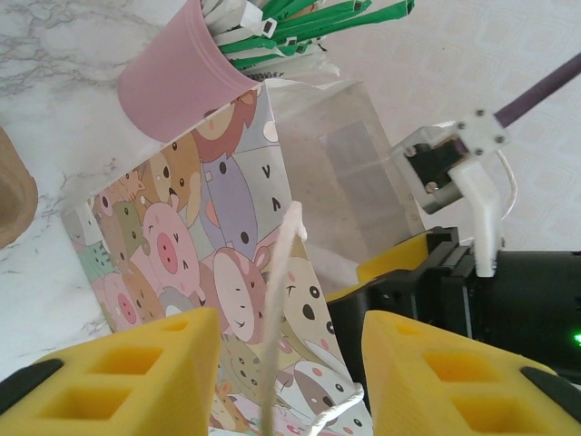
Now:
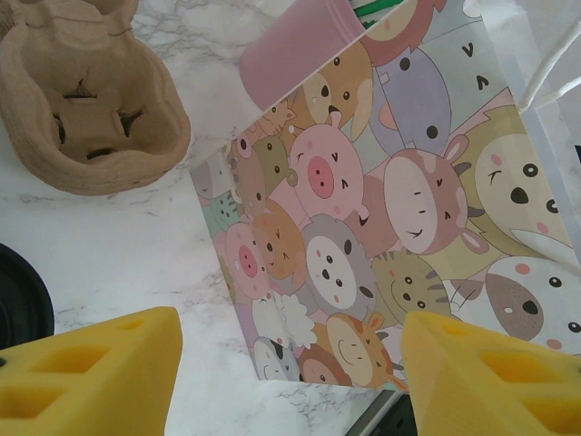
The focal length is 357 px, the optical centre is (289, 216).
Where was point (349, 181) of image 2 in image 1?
[189, 263]
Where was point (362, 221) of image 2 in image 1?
[205, 299]
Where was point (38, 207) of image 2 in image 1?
out of view
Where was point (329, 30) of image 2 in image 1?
[199, 66]
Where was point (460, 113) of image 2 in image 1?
[263, 227]
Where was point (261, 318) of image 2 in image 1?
hidden
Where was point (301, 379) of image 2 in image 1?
hidden
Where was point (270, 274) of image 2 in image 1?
hidden
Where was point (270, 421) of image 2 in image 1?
out of view
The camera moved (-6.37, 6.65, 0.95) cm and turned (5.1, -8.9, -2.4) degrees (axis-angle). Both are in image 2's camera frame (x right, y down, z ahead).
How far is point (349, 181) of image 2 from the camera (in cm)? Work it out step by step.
In image 1: (189, 263)
Lens distortion: small
With the camera's turn undone = (189, 263) rotated by (-5.1, 8.9, 2.4) degrees = (243, 291)
Disparity in y = 291 - 181 = 110 px
Pixels from centre = 291 - 216 = 75 px
Depth = (focal length * move down - pixels from centre * move ahead) / disparity = (357 * 6.65 - 75 * 0.95) / 110 = (2374.05 - 71.25) / 110 = 2302.8 / 110 = 20.9 cm
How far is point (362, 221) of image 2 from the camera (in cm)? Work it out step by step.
In image 1: (205, 299)
Lens distortion: small
With the camera's turn undone = (205, 299) rotated by (-5.1, 8.9, 2.4) degrees = (257, 328)
Disparity in y = 328 - 221 = 107 px
Pixels from centre = 328 - 216 = 112 px
Depth = (focal length * move down - pixels from centre * move ahead) / disparity = (357 * 6.65 - 112 * 0.95) / 107 = (2374.05 - 106.4) / 107 = 2267.65 / 107 = 21.2 cm
